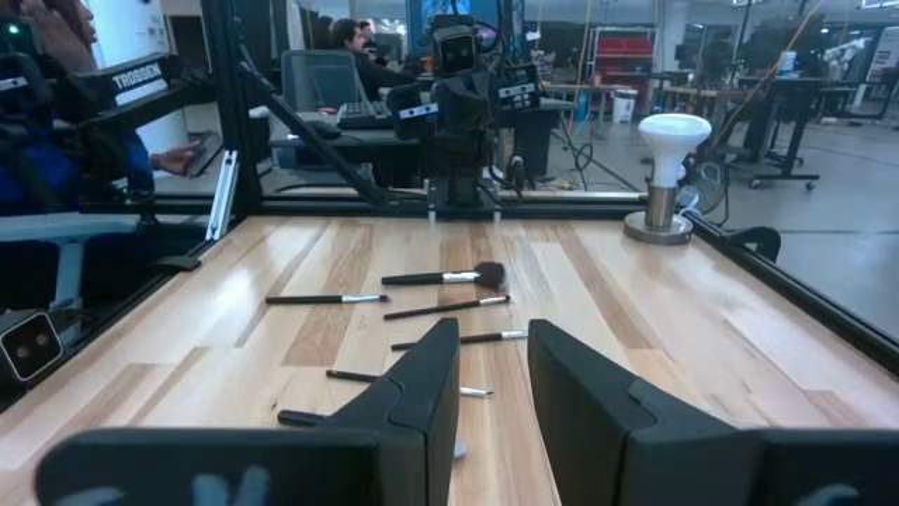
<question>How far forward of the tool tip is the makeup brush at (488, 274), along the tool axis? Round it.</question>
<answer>Approximately 40 cm</answer>
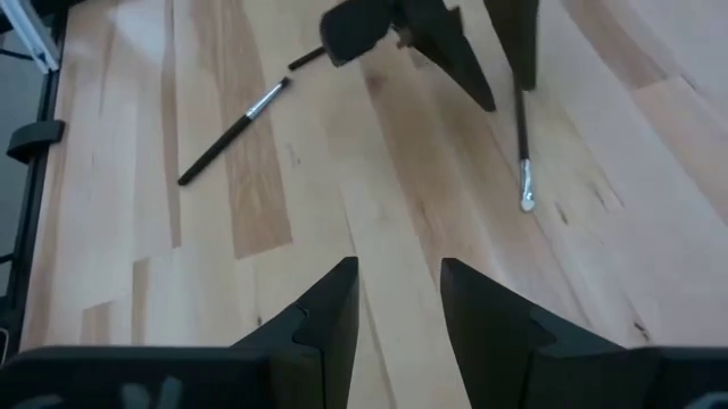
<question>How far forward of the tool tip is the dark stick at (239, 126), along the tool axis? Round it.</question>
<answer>Approximately 22 cm</answer>
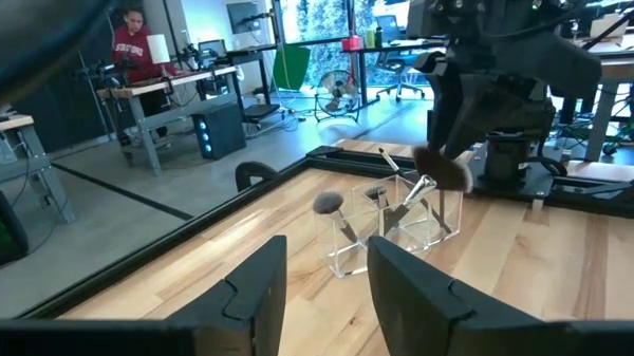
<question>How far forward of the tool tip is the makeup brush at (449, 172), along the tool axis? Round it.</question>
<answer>Approximately 25 cm</answer>
